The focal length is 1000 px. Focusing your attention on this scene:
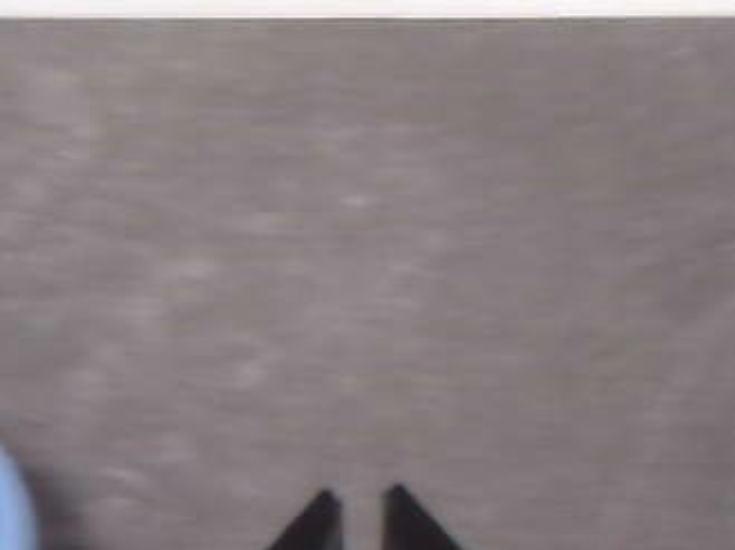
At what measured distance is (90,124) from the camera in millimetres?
553

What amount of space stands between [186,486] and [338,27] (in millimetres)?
448

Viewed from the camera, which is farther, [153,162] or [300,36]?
[300,36]

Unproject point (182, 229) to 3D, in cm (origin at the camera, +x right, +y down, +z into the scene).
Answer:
(-8.3, -2.0, 44.8)

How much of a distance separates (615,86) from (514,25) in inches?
4.76

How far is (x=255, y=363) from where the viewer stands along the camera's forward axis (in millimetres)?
364

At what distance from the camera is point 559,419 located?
33.5 centimetres

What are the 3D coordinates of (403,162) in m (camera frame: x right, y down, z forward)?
(0.018, -0.057, 0.506)

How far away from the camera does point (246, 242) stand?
438mm

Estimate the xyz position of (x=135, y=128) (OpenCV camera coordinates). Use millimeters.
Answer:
(-126, -80, 546)

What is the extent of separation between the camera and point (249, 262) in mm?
425

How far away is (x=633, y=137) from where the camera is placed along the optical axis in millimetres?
529

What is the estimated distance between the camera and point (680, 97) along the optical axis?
0.57m

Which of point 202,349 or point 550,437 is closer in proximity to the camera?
point 550,437

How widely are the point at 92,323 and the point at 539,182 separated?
0.726 feet

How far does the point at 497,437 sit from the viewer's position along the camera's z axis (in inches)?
12.88

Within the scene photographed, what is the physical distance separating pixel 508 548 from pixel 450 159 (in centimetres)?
25.9

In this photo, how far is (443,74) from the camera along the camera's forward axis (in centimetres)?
61.2

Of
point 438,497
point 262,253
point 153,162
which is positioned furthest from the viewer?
point 153,162

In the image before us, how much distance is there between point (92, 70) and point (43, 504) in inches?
14.99

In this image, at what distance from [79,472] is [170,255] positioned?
0.436 ft

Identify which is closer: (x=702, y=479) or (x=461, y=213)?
(x=702, y=479)

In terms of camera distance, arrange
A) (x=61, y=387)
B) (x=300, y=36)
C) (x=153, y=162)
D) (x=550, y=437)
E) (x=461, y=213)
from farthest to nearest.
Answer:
1. (x=300, y=36)
2. (x=153, y=162)
3. (x=461, y=213)
4. (x=61, y=387)
5. (x=550, y=437)
